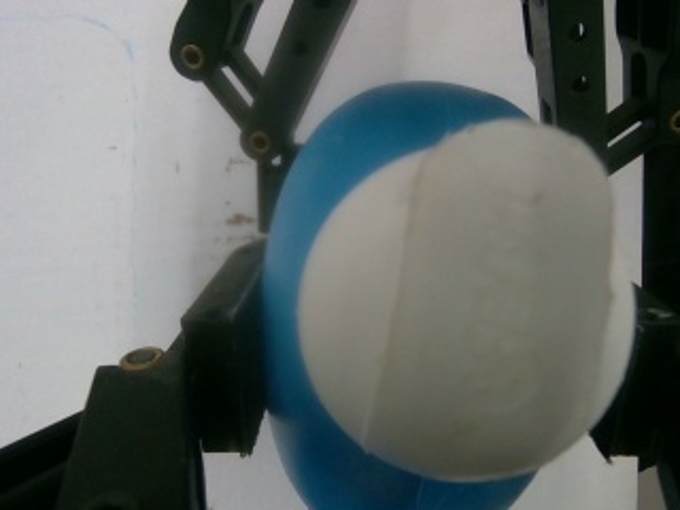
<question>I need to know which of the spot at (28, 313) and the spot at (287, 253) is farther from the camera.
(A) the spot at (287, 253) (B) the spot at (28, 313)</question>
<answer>B</answer>
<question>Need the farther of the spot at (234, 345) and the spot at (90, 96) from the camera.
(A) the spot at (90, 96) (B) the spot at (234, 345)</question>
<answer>A</answer>
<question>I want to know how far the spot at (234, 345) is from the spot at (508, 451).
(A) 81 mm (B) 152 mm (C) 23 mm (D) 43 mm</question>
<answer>D</answer>
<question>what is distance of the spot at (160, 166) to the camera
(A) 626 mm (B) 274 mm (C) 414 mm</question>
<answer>B</answer>
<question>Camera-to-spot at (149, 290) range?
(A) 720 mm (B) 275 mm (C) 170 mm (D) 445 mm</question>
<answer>B</answer>
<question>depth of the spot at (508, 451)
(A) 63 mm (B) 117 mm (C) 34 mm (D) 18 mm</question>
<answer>A</answer>
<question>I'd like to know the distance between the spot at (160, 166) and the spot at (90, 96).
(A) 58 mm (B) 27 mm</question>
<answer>A</answer>
